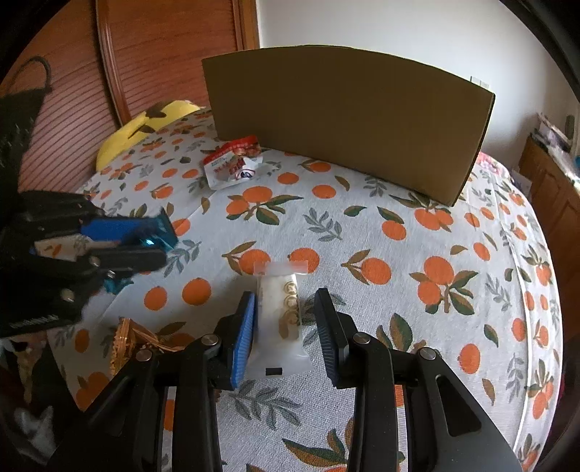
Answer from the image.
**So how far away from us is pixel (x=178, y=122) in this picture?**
14.8 inches

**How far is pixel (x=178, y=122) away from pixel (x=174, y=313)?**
16.2 inches

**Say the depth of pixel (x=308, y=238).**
6.2 inches

